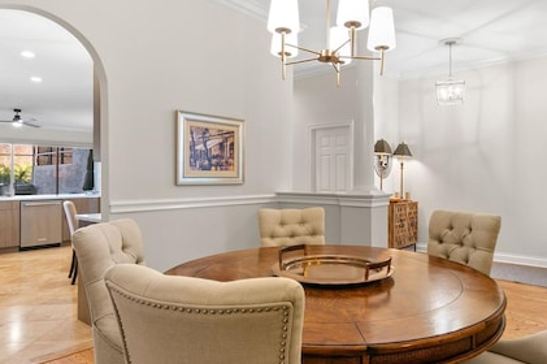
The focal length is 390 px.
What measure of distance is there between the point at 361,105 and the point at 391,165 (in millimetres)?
2652

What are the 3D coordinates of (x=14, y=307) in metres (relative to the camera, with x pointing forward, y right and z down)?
(4.02, -2.38, 1.17)

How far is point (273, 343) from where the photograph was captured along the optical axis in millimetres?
803

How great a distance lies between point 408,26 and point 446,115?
6.53ft

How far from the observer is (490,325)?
1192mm

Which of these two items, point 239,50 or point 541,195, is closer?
point 239,50

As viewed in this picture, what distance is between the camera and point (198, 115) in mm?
3552

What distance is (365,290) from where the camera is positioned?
1.50m

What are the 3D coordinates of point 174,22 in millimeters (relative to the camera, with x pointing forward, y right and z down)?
(3414, -804, -1332)

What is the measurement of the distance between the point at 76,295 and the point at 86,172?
6488 mm

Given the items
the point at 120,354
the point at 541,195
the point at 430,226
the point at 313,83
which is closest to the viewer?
the point at 120,354

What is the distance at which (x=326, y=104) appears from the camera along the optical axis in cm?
601

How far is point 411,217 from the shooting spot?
5912 mm

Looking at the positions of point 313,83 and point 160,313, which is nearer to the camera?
point 160,313

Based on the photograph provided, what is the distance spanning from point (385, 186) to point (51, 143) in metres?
7.87

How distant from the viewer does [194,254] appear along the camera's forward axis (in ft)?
11.8

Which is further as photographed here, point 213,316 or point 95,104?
point 95,104

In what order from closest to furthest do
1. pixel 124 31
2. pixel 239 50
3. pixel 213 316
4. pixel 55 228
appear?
1. pixel 213 316
2. pixel 124 31
3. pixel 239 50
4. pixel 55 228

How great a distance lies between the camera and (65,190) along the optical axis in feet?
33.0

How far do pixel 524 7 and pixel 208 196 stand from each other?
3654mm

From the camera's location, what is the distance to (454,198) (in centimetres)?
570

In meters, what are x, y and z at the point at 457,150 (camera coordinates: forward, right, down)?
(5.65, 2.82, -0.49)

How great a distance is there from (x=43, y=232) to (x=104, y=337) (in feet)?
21.7
